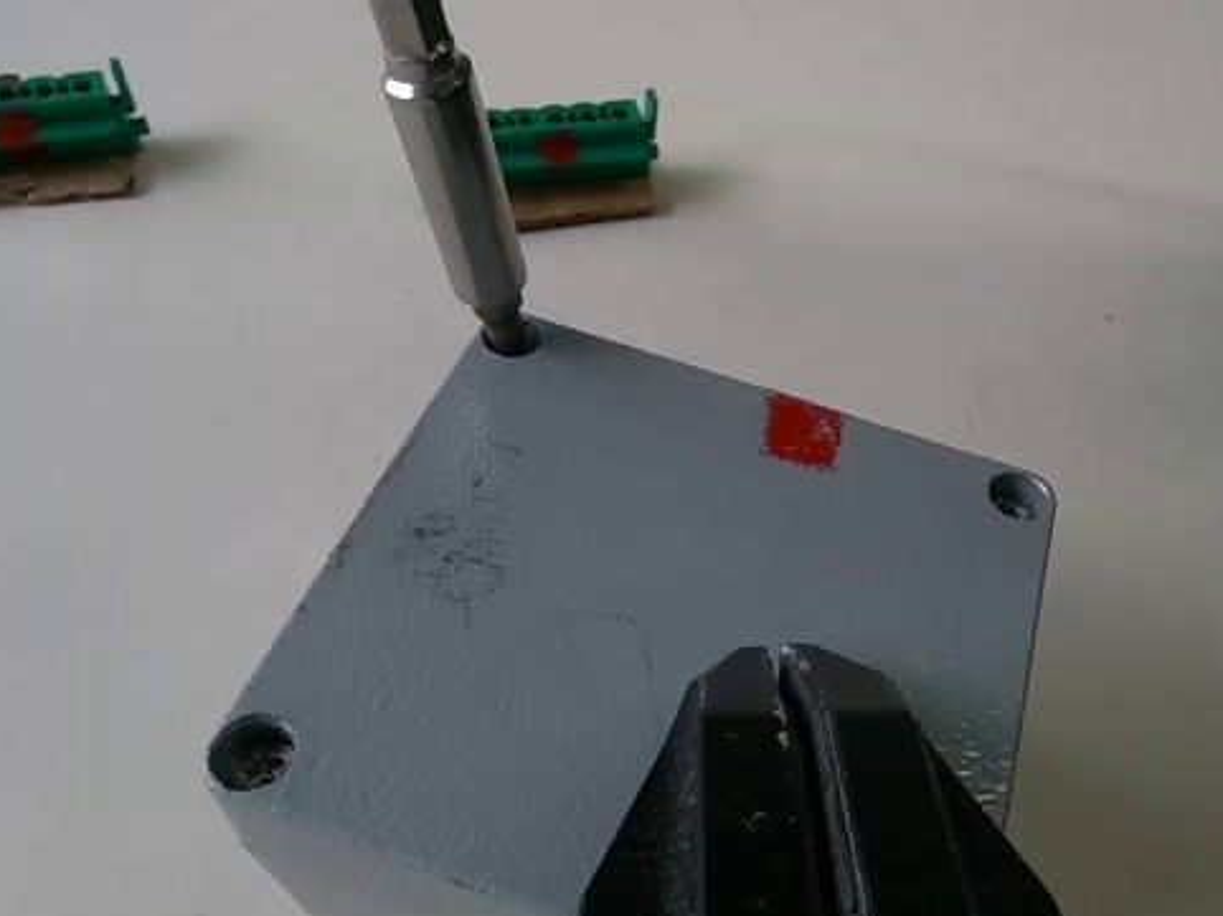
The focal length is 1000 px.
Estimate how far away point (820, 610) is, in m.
0.106
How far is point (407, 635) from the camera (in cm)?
10.3
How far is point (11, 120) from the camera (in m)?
0.194
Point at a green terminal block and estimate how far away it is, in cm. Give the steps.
Pixel: (3, 125)
Opposite edges: (1, 79), (12, 164)
Apparent span = sqrt((12 - 1)^2 + (164 - 79)^2) = 86 px
Actual span ≈ 1.6 cm
Depth = focal length * actual span / apparent span = 1000 * 1.6 / 86 = 18.6 cm
